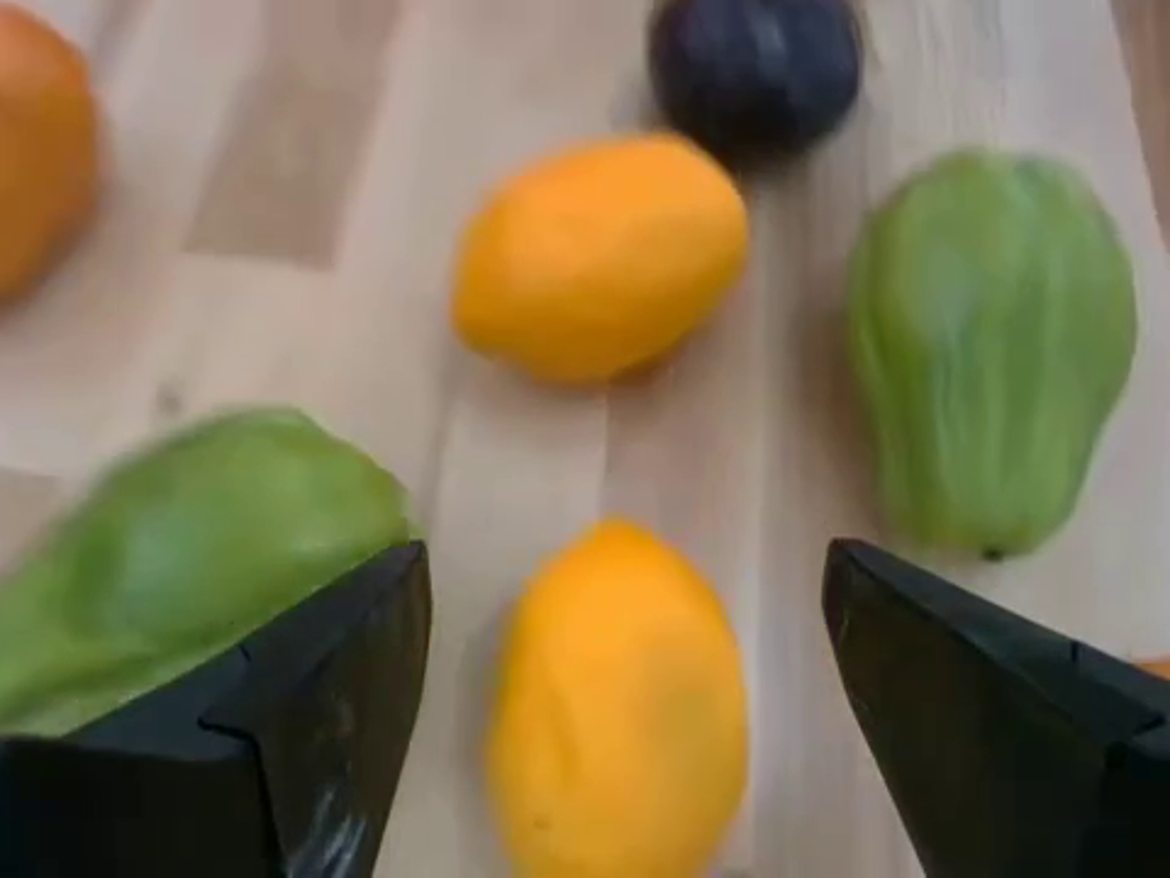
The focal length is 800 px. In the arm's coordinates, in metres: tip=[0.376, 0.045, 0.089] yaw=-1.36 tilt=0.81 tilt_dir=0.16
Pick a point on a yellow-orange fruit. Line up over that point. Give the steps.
Yellow-orange fruit: pixel (617, 708)
Where the gripper would land: (599, 653)
Offset right in the image ≈ 0.003 m
Offset up in the image ≈ -0.011 m
Image right, in the arm's axes = (cos(yaw), sin(yaw)) = (cos(-1.36), sin(-1.36)) = (0.209, -0.978)
Image up, in the arm's axes = (-sin(yaw), cos(yaw)) = (0.978, 0.209)
Move = offset right · image right + offset up · image up = 0.003 · (0.209, -0.978) + (-0.011) · (0.978, 0.209) = (-0.010, -0.005) m
Target = tip + move = (0.376, 0.045) + (-0.010, -0.005) = (0.366, 0.040) m
Distance to move = √((-0.010)² + (-0.005)²) = 0.011 m
Lined up before moving (within 0.02 m)? 0.011 < 0.02, so yes
